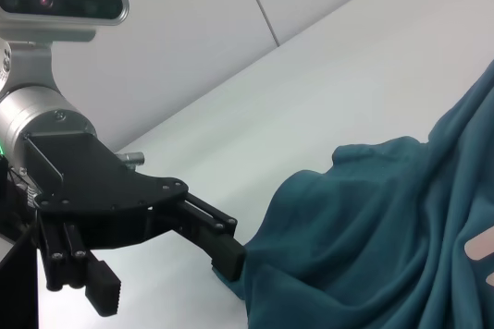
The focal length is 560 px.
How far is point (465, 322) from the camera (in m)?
0.28
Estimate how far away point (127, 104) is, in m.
0.83
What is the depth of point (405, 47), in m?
0.59
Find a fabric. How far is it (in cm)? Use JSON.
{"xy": [376, 319], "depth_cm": 30.9}
